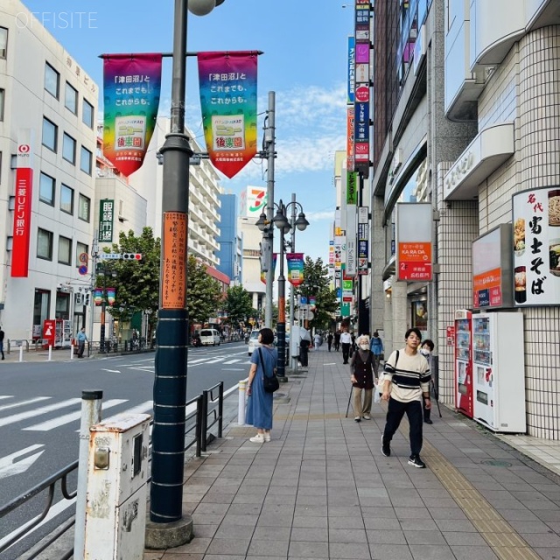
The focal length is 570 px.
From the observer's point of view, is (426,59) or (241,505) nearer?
(241,505)

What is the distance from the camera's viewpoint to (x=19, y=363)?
25516 mm

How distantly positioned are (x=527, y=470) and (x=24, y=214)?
32869 millimetres

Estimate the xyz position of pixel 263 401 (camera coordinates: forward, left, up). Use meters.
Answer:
(8.67, 0.25, -1.86)

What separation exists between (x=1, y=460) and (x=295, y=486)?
407 centimetres

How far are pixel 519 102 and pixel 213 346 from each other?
160 ft

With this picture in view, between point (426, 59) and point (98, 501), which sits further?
point (426, 59)

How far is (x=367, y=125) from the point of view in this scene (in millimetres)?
28016

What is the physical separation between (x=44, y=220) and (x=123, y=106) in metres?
36.1

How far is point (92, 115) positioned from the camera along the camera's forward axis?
47031 millimetres

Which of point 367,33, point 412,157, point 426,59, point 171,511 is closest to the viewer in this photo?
point 171,511

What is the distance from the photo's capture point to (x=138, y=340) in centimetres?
4434

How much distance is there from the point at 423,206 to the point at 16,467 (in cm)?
1020

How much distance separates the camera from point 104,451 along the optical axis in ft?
11.7

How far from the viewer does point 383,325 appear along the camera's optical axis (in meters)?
28.6

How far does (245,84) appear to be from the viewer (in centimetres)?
569

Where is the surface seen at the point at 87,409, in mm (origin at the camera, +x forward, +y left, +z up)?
(3627, 1237, -833)

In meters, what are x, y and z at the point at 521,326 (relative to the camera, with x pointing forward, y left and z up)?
(8.84, -3.78, -0.73)

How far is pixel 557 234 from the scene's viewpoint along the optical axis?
8289 millimetres

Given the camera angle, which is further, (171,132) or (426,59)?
(426,59)

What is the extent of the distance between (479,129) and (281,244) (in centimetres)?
1009

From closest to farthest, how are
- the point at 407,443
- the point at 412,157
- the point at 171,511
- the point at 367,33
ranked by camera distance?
the point at 171,511, the point at 407,443, the point at 412,157, the point at 367,33

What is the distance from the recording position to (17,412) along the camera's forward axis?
11.6 m
